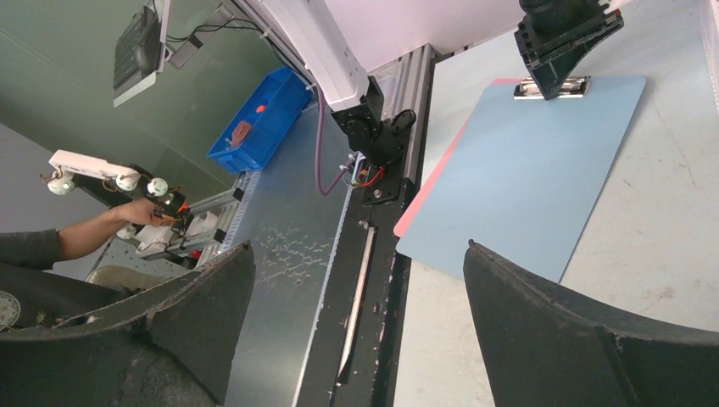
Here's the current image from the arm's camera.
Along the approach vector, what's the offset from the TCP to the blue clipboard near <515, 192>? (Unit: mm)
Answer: 219 mm more.
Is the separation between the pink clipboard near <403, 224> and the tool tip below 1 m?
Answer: yes
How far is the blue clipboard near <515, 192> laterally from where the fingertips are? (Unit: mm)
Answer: From here, 196 mm to the right.
